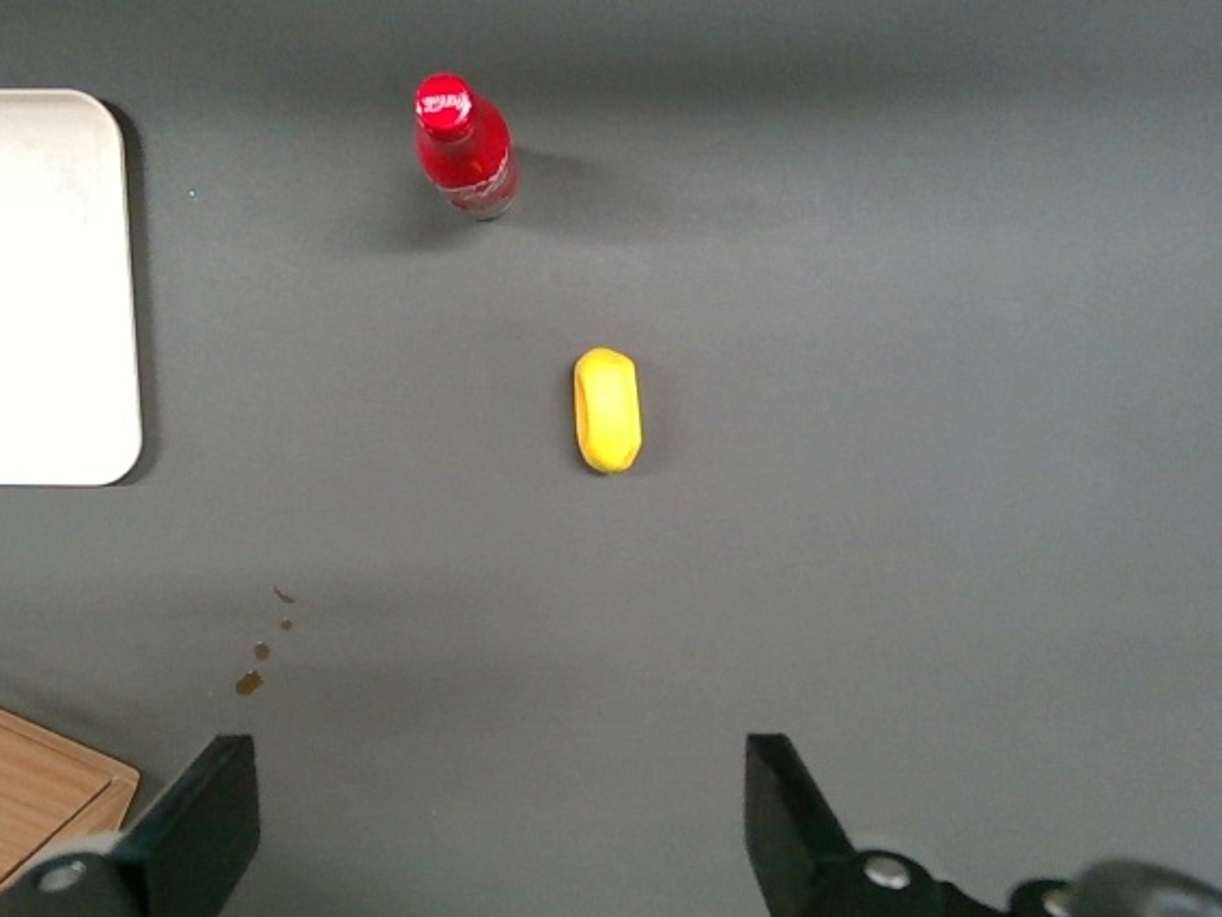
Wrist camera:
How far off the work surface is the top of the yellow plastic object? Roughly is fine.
~4 centimeters
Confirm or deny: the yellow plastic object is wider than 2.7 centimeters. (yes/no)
yes
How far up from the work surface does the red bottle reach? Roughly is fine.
~18 centimeters
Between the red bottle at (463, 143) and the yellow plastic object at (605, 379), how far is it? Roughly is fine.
~18 centimeters
